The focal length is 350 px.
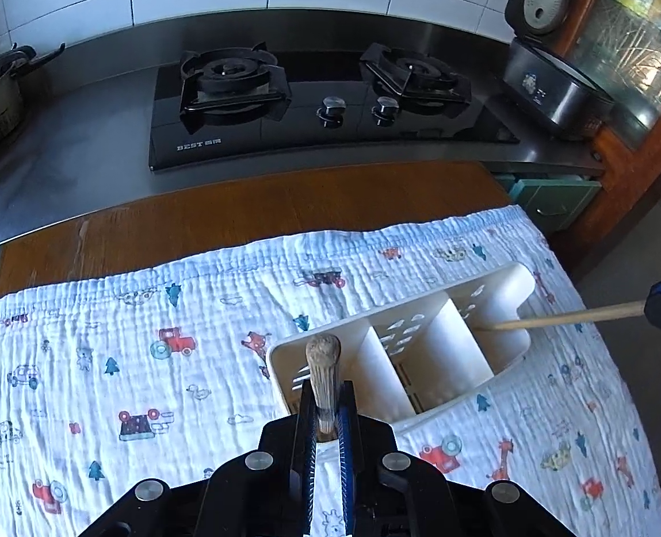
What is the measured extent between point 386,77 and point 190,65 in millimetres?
427

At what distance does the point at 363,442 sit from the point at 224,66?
2.377 ft

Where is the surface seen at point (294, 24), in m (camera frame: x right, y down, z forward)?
(-0.089, -0.625, 0.745)

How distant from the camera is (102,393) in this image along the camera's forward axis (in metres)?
0.27

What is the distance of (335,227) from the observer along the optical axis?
431 millimetres

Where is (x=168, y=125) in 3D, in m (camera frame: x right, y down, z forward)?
(-0.277, -0.254, 0.537)

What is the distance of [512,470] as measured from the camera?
276 millimetres

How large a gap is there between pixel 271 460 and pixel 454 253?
1.322 ft

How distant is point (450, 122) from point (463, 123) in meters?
0.04

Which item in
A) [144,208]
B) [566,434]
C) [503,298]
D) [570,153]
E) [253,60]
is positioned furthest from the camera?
[570,153]

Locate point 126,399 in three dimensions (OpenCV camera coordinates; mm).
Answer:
(-190, 117, 273)

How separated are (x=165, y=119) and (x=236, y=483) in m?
0.64

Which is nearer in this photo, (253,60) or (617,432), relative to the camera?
(617,432)

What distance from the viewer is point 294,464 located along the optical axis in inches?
2.98

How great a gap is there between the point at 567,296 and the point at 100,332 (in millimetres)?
589

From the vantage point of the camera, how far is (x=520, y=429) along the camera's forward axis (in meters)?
0.30

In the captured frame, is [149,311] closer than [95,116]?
Yes

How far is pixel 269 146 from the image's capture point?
1.753ft

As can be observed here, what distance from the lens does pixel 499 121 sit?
0.74m

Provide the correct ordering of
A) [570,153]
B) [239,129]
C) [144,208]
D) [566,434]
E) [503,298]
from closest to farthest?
[503,298]
[566,434]
[144,208]
[239,129]
[570,153]

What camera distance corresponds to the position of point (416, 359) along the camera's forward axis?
11.13 inches

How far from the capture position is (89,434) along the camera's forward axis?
9.67 inches
